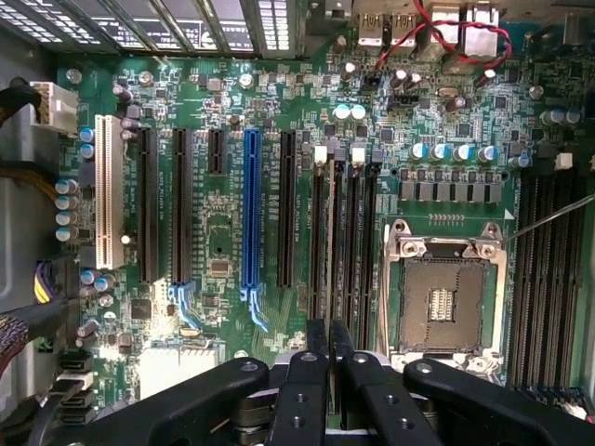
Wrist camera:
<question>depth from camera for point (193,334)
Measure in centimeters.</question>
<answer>21.8 cm.</answer>
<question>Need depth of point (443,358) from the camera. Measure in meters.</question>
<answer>0.222 m.</answer>
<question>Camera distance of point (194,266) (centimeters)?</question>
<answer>21.8 cm.</answer>
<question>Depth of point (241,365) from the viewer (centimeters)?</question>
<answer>10.4 cm.</answer>
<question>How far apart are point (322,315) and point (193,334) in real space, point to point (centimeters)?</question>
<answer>7.7 cm.</answer>
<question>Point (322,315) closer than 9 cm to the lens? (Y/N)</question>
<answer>N.</answer>
